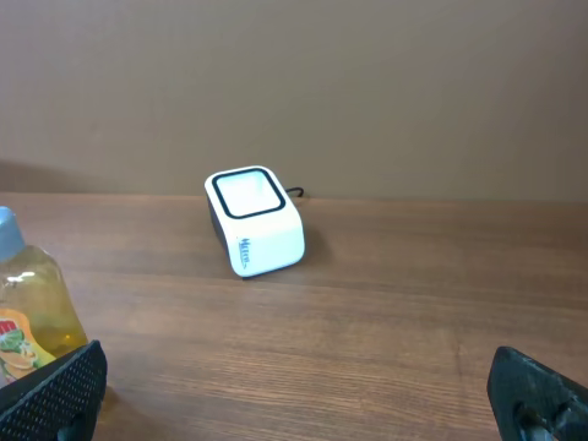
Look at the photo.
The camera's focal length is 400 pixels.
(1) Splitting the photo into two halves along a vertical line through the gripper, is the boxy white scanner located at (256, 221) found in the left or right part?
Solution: left
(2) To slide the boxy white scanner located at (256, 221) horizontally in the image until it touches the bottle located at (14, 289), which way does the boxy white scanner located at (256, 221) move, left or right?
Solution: left
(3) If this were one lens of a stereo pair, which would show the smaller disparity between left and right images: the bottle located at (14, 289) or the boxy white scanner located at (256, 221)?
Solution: the boxy white scanner
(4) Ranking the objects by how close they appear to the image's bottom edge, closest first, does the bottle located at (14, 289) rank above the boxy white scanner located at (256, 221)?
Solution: yes
